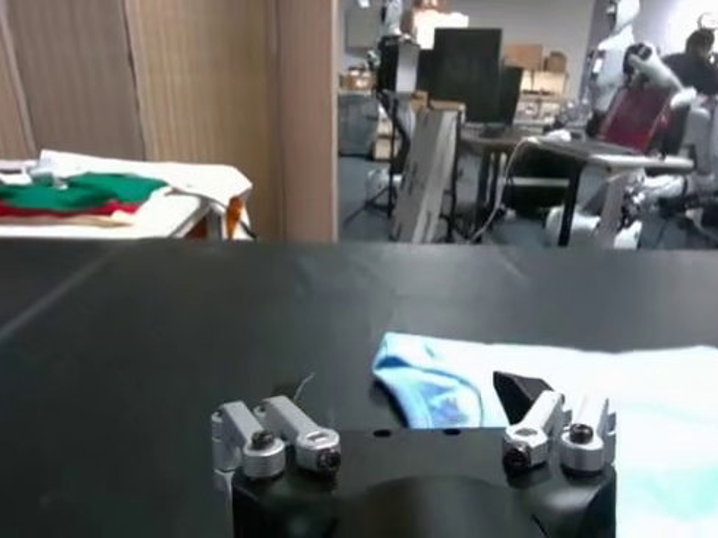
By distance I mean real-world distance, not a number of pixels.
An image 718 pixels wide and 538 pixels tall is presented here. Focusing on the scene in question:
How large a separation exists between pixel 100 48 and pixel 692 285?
1.814 metres

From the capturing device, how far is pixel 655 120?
1644 mm

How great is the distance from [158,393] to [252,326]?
0.379ft

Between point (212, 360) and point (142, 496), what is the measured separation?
0.463 feet

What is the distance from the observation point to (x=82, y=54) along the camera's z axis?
1666mm

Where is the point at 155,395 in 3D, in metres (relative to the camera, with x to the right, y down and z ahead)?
(-0.153, 0.096, 0.371)

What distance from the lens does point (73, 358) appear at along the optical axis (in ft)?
1.357

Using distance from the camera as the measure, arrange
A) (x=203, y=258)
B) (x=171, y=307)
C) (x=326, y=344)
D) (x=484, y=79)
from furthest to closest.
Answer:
(x=484, y=79)
(x=203, y=258)
(x=171, y=307)
(x=326, y=344)

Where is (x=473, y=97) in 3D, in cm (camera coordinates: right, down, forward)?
(52.2, -78.0, 215.5)

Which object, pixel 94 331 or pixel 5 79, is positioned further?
pixel 5 79

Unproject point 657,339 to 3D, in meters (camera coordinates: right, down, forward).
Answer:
(0.293, 0.069, 0.450)

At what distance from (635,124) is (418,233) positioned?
1232 millimetres

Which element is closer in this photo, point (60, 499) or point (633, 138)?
point (60, 499)

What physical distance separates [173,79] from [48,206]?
111.8 cm

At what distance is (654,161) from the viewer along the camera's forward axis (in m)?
1.556

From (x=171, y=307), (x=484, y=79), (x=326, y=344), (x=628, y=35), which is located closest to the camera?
(x=326, y=344)

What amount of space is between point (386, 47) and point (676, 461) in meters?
3.113

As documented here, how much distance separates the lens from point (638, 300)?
53.2cm

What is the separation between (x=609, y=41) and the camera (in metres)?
2.615

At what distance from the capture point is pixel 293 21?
5.333ft

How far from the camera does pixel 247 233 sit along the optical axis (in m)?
1.291

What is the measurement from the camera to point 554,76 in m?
6.387

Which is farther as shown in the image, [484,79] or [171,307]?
[484,79]
